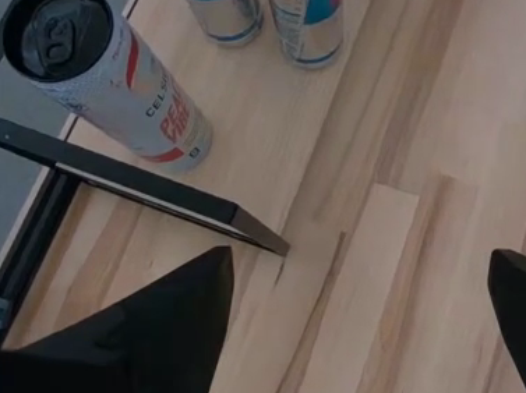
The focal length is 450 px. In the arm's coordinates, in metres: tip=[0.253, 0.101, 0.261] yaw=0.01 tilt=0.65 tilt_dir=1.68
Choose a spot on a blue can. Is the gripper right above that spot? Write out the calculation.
Blue can: pixel (318, 10)
Where the gripper would land: (372, 317)
Offset right in the picture ≈ -0.030 m
Offset up in the picture ≈ 0.190 m
Picture right, in the arm's axes = (cos(yaw), sin(yaw)) = (cos(0.01), sin(0.01)) = (1.000, 0.010)
Picture up, in the arm's axes = (-sin(yaw), cos(yaw)) = (-0.010, 1.000)
Move = offset right * picture right + offset up * picture up = -0.030 * (1.000, 0.010) + 0.190 * (-0.010, 1.000) = (-0.032, 0.190) m
Goal = tip + move = (0.253, 0.101) + (-0.032, 0.190) = (0.221, 0.291) m
Distance to move = sqrt((-0.032)^2 + 0.190^2) = 0.193 m
Lined up (within 0.02 m)? 0.193 >= 0.02, so no
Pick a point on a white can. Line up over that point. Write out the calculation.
White can: pixel (76, 49)
Where the gripper would land: (372, 317)
Offset right in the picture ≈ -0.137 m
Offset up in the picture ≈ 0.116 m
Picture right, in the arm's axes = (cos(yaw), sin(yaw)) = (cos(0.01), sin(0.01)) = (1.000, 0.010)
Picture up, in the arm's axes = (-sin(yaw), cos(yaw)) = (-0.010, 1.000)
Move = offset right * picture right + offset up * picture up = -0.137 * (1.000, 0.010) + 0.116 * (-0.010, 1.000) = (-0.138, 0.115) m
Goal = tip + move = (0.253, 0.101) + (-0.138, 0.115) = (0.115, 0.216) m
Distance to move = sqrt((-0.138)^2 + 0.115^2) = 0.180 m
Lined up to begin with (within 0.02 m)? 0.180 >= 0.02, so no
